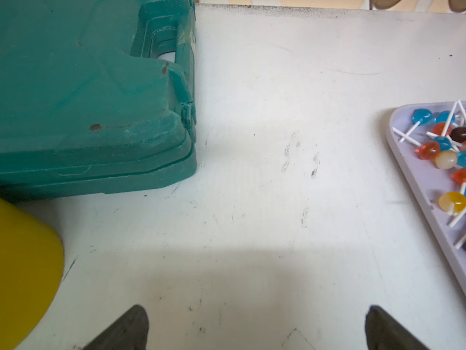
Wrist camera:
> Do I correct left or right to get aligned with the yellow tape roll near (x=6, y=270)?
Left.
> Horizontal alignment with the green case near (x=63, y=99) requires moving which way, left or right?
Left.
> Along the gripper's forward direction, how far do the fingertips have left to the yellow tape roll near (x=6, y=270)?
17 mm.
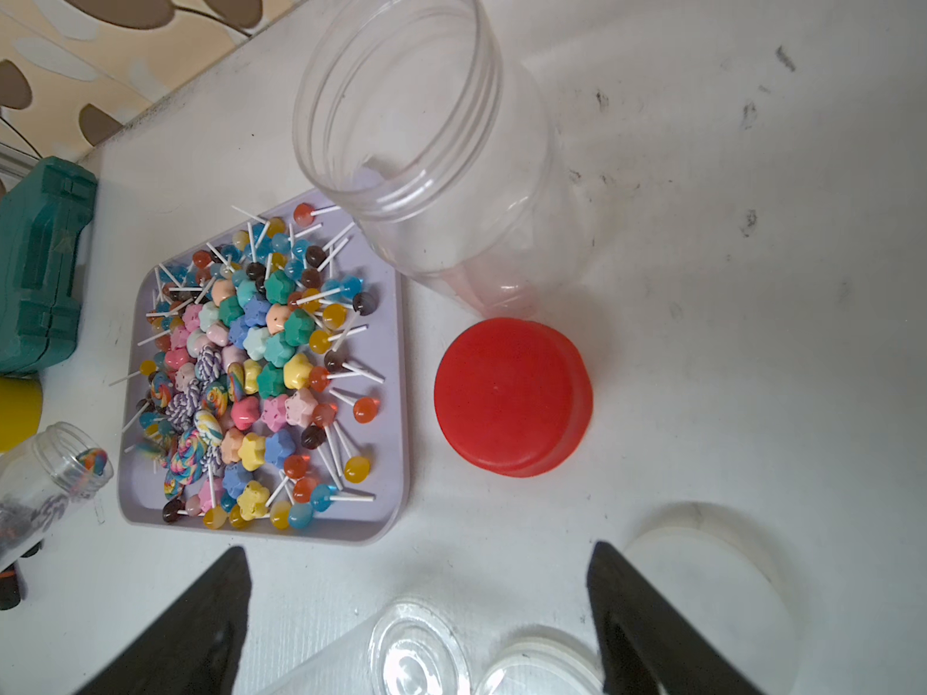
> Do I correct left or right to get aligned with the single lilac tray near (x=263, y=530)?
Left.
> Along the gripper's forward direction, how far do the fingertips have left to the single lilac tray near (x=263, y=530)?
118 mm.
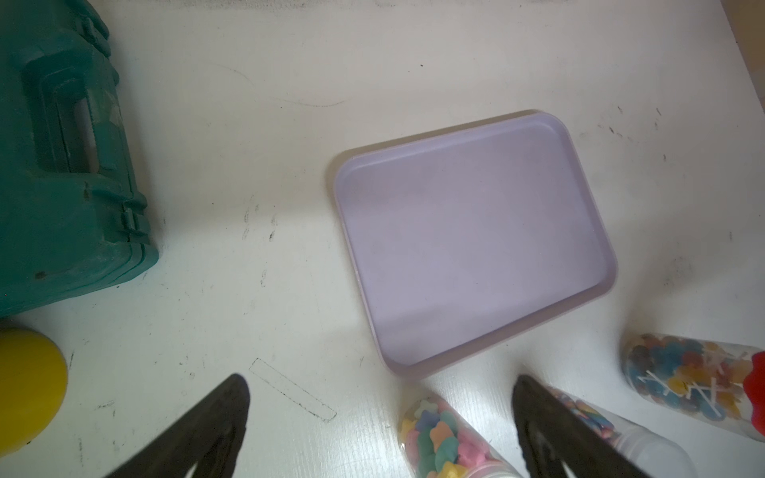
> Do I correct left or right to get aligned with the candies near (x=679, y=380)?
Right.
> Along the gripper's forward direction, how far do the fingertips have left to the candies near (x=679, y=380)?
112 mm.
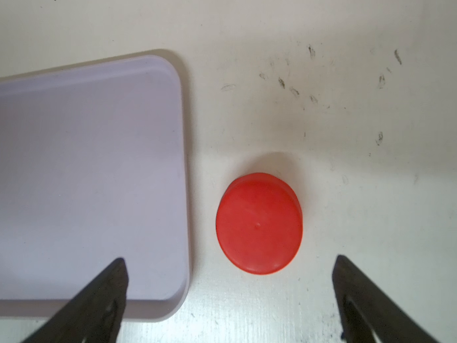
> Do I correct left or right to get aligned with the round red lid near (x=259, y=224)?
Right.
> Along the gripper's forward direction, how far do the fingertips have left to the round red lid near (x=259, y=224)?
61 mm.
